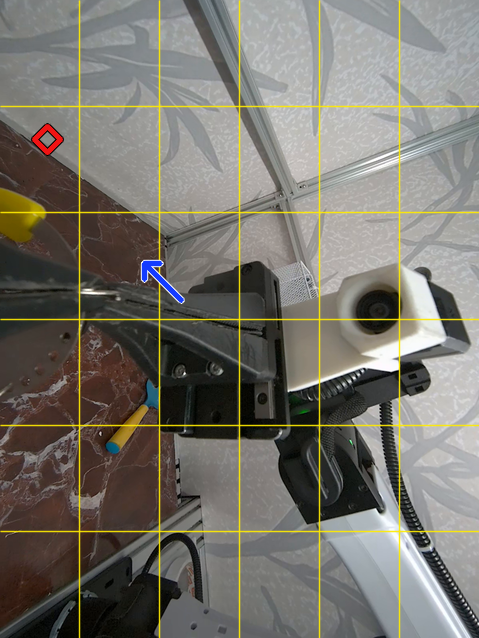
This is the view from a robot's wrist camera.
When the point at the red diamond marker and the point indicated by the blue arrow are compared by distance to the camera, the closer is the point at the red diamond marker.
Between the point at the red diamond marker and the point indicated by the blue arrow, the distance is 318 mm.
